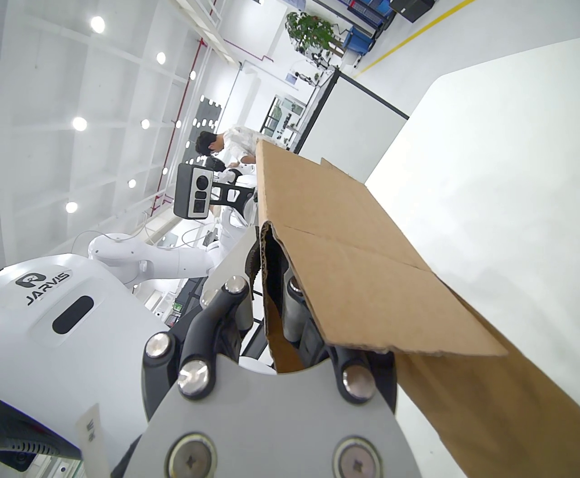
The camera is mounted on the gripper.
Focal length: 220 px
Question: Give the depth of the point at 218,85 relative to the camera. Answer in millimeters.
Answer: Around 6078 mm.

Question: From this vantage point, how far off is the point at 74,387? Answer in millimeters.
Answer: Around 256 mm.

Question: In three-dimensional space, how far apart are the point at 118,236 and the point at 85,346? Answer in millimeters.
Answer: Around 325 mm.

Question: I'd like the distance from the camera to the point at 511,268. Answer in millimeters.
Answer: Around 238 mm.

